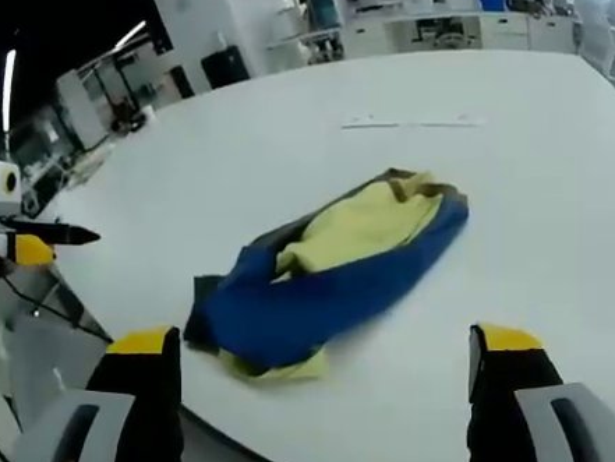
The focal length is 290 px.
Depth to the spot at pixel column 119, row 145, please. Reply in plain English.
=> The z-distance from the camera to the spot at pixel column 119, row 145 is 139.8 cm.
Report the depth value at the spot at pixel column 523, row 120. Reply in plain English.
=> The camera sees the spot at pixel column 523, row 120 at a depth of 42.2 cm.
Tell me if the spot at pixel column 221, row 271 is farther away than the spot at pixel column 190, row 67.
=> no
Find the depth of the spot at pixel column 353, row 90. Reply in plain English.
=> From where the picture was taken, the spot at pixel column 353, row 90 is about 76.1 cm away.
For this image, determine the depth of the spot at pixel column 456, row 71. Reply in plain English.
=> Seen from the camera, the spot at pixel column 456, row 71 lies at a depth of 66.6 cm.
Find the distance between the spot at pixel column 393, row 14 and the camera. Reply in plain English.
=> The photo places the spot at pixel column 393, row 14 at a depth of 192.6 cm.
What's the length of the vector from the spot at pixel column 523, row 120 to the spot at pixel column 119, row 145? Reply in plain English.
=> The spot at pixel column 119, row 145 lies at a distance from the spot at pixel column 523, row 120 of about 181.0 cm.
